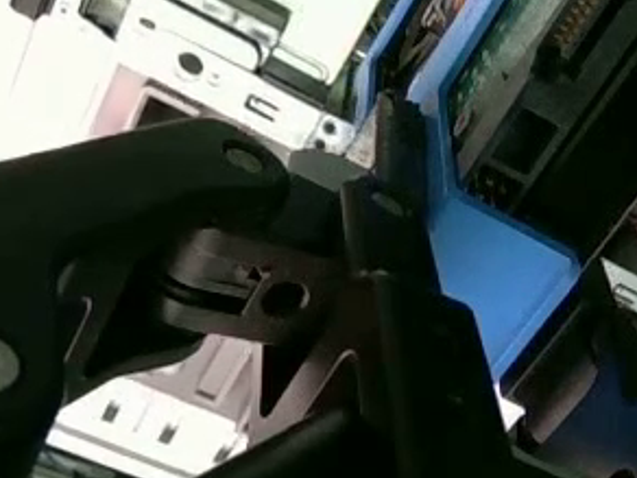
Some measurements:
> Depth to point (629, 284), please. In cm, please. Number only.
30.7
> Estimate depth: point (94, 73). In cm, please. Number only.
46.9
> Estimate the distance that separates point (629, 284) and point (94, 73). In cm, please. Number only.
30.0
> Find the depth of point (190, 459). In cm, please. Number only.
60.6
